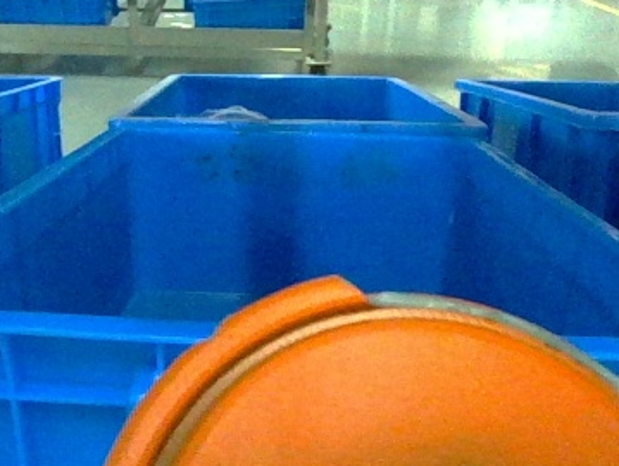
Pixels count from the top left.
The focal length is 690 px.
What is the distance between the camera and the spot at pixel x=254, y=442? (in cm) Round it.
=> 8 cm.
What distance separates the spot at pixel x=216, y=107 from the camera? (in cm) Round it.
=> 107 cm.
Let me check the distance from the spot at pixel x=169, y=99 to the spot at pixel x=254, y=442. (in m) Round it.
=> 0.90 m.
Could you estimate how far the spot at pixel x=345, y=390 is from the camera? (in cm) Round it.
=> 8 cm.
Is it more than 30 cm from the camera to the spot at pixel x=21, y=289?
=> Yes.
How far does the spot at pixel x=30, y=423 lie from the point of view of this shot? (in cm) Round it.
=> 23 cm.
